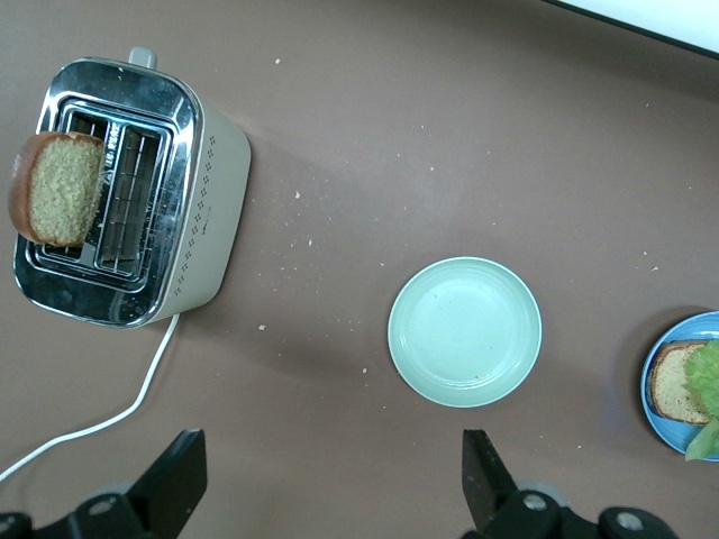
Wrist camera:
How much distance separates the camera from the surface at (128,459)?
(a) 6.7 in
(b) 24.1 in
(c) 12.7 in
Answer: (b)
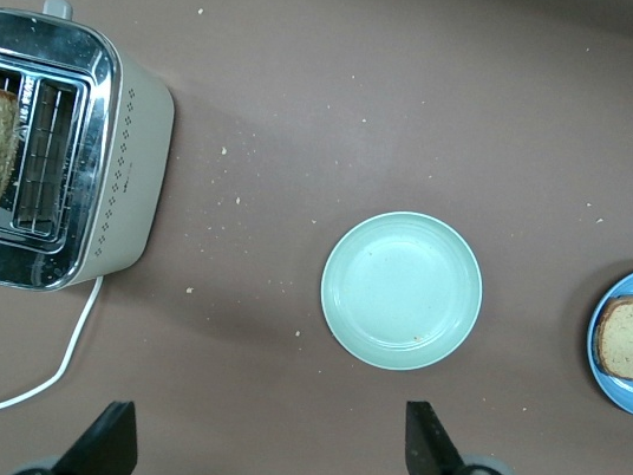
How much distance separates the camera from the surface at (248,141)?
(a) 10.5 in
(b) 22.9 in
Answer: (b)
